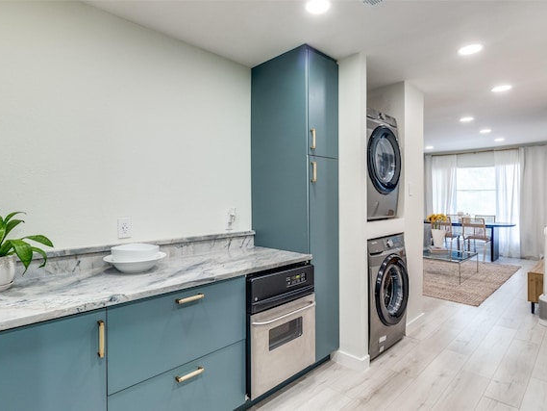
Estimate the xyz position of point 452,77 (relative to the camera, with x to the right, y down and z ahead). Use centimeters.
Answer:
(162, -116, 286)

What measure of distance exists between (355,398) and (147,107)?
7.44 feet

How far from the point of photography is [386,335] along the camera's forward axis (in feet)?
8.40

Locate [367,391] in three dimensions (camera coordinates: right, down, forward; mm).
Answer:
(619, 1224, 2057)

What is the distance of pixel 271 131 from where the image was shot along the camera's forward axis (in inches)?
93.5

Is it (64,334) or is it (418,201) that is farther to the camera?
(418,201)

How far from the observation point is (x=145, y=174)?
75.6 inches

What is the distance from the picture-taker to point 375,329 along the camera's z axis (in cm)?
241

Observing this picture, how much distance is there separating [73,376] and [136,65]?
5.54 feet

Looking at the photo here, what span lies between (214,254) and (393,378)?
1537 mm

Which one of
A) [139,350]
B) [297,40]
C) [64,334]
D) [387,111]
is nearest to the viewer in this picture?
[64,334]

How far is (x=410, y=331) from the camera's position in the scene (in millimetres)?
2987

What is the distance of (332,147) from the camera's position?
7.74 feet

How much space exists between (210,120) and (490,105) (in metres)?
3.46

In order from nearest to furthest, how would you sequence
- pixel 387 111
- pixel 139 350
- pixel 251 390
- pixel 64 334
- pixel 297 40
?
pixel 64 334, pixel 139 350, pixel 251 390, pixel 297 40, pixel 387 111

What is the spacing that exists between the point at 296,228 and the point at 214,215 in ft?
2.02

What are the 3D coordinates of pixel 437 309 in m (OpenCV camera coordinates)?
(1.87, 1.18, 3.58)

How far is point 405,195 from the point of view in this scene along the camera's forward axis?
2912 millimetres

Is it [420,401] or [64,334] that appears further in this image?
[420,401]

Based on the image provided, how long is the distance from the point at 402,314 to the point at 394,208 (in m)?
0.92

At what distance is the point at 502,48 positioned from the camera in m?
2.31

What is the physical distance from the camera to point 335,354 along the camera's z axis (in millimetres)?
2426

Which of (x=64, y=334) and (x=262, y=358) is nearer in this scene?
(x=64, y=334)
